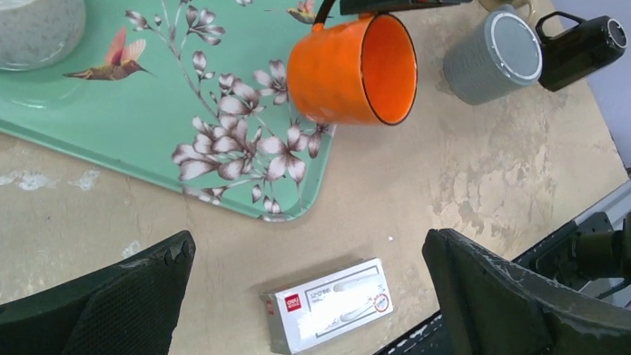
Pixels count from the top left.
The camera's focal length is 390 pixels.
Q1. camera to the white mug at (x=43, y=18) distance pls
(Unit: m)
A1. 0.26 m

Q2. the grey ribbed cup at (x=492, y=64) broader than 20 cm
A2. No

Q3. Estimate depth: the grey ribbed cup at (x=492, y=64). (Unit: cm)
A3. 47 cm

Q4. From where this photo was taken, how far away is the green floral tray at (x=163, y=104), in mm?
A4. 350 mm

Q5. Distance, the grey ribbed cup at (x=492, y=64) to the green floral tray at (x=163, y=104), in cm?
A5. 37 cm

